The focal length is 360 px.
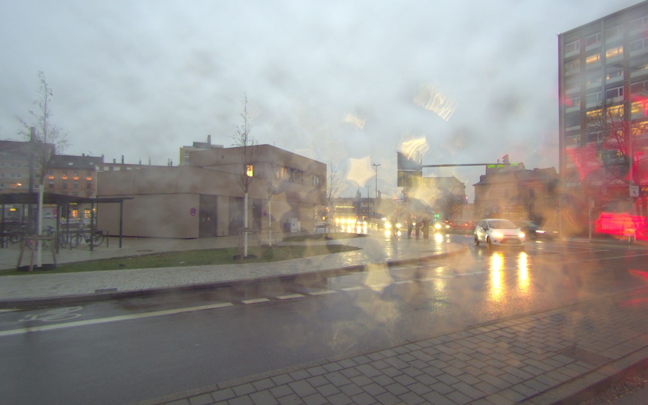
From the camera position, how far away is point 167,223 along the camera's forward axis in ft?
76.4

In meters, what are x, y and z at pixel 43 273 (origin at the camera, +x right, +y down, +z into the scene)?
(-7.38, 1.79, 9.33)

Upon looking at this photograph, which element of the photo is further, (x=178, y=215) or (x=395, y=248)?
(x=178, y=215)

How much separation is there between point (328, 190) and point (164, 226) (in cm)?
1149

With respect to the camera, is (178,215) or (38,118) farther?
(178,215)

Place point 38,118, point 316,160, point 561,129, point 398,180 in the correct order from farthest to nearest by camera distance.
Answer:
point 561,129
point 316,160
point 398,180
point 38,118

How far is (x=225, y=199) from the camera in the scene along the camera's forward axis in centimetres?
2618

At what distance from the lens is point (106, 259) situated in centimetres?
1377

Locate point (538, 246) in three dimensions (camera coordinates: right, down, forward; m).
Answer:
(10.20, 2.00, 17.08)

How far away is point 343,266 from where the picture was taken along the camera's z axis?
9.97 metres

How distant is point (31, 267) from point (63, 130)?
434 cm

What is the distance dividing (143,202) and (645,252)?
3356cm

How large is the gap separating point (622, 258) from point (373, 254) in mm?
21834

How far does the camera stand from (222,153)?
109ft

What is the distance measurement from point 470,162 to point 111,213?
26.8 meters

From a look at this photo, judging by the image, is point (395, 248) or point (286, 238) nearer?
point (395, 248)

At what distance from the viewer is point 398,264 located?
10545 mm

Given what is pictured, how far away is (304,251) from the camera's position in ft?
48.9

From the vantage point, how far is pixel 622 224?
24413mm

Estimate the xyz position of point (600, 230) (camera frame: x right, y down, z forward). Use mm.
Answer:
(19256, 1905, 25078)

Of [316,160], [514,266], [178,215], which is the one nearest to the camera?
[514,266]

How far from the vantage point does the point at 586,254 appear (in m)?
25.5

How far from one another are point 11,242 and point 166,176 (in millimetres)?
8584
